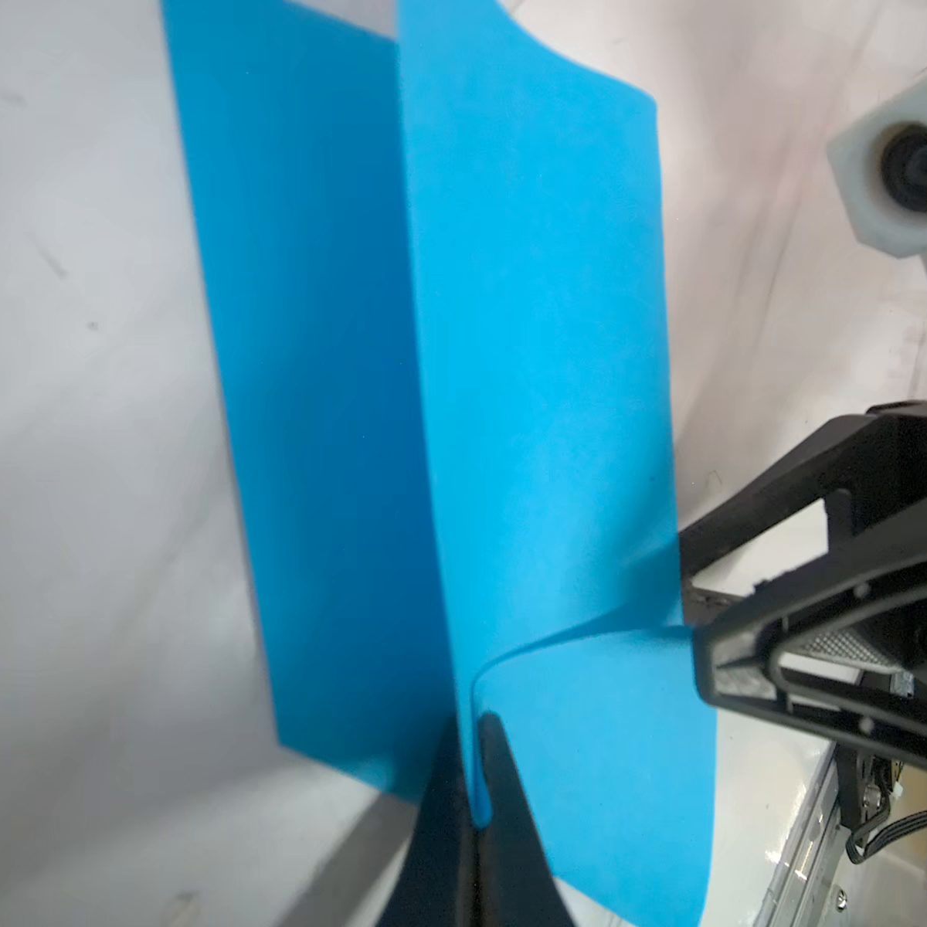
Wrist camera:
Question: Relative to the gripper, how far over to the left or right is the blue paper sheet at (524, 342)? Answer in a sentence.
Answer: My estimate is 1.0 centimetres right.

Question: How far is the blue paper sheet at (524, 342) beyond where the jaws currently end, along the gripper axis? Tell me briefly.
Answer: Still 2.6 centimetres.

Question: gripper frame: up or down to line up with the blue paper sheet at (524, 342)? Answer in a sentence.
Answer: The gripper should go up.

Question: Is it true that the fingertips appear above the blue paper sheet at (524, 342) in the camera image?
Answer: No.

